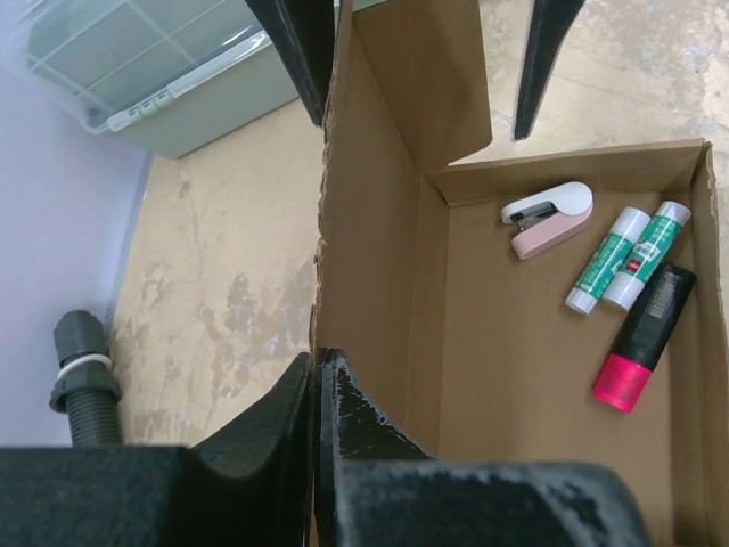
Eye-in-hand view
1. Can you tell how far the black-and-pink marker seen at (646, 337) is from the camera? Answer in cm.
About 32.6 cm
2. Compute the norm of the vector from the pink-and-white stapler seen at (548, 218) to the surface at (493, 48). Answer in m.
About 0.187 m
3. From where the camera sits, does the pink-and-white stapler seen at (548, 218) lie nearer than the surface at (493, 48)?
Yes
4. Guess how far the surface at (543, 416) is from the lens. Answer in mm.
About 356 mm
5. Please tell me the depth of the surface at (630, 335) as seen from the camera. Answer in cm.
About 33.1 cm
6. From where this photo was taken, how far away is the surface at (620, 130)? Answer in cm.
About 39.0 cm
